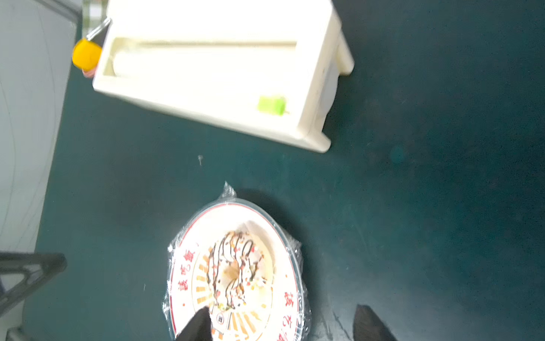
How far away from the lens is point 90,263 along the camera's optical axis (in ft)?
1.401

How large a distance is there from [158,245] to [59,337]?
1.014 ft

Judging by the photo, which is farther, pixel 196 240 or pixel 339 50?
pixel 196 240

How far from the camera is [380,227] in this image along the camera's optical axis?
0.678 ft

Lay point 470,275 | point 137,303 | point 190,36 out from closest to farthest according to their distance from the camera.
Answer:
point 470,275 < point 190,36 < point 137,303

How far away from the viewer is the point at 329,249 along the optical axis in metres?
0.224

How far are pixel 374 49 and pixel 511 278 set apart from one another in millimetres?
199

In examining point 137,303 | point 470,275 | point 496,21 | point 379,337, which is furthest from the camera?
point 137,303

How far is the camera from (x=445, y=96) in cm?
20.3

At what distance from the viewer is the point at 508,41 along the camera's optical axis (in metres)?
0.190

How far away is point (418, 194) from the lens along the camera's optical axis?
198 mm

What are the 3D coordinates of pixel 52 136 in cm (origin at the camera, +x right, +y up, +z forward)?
(-54.1, 7.5, 62.0)

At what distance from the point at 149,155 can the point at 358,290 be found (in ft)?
1.138

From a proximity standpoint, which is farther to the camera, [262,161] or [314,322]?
[262,161]

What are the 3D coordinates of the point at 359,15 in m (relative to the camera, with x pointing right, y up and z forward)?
(0.086, 0.142, 0.256)

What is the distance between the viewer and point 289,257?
220 mm

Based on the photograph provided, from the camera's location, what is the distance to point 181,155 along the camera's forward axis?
355 mm

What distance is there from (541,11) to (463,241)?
162mm

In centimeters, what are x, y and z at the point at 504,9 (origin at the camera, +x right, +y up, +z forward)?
(17.6, 11.3, 19.6)

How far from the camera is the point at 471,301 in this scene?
16.8 cm

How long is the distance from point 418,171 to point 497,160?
0.049 metres

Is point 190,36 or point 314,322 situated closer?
point 314,322

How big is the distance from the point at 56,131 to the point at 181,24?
1.854 feet
